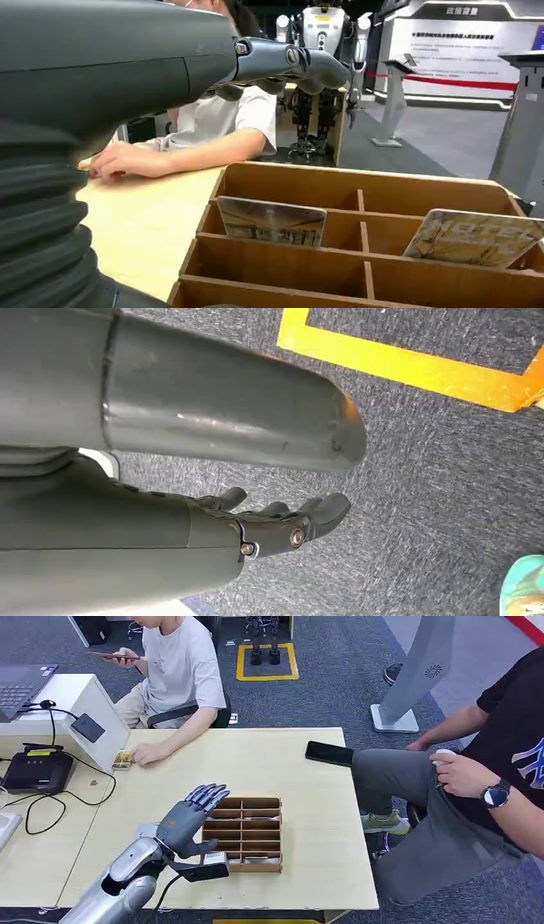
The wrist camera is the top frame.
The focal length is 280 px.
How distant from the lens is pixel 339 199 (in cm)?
18.1

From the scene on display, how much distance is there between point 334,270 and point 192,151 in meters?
0.448

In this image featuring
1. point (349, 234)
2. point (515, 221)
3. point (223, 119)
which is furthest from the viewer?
point (223, 119)

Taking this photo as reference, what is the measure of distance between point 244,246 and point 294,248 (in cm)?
2.7

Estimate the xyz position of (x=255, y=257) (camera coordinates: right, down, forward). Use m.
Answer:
(-0.012, 0.055, 0.148)

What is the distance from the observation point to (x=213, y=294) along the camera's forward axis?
5.13 inches

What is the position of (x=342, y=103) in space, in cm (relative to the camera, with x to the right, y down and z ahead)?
(50.7, -39.2, 210.2)

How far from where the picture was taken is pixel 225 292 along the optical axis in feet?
0.422

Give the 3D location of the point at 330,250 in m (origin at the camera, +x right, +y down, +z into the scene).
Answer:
(0.028, 0.048, 0.140)

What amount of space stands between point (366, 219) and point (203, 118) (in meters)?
0.704

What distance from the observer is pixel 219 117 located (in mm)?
772

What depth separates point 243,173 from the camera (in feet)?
0.606

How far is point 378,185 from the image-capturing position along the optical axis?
17.4cm

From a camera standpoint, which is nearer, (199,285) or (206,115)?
(199,285)

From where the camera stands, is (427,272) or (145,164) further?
(145,164)

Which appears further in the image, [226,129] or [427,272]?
[226,129]

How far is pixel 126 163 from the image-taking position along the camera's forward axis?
472 millimetres

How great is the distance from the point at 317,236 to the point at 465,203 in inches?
4.07

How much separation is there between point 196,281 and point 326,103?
1.989 m

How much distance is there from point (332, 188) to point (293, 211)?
0.063 m

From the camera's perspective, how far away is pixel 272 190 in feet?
0.610

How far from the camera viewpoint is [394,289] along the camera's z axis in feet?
0.468

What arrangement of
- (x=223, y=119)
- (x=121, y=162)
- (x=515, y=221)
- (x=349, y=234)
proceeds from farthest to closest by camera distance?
(x=223, y=119) → (x=121, y=162) → (x=349, y=234) → (x=515, y=221)
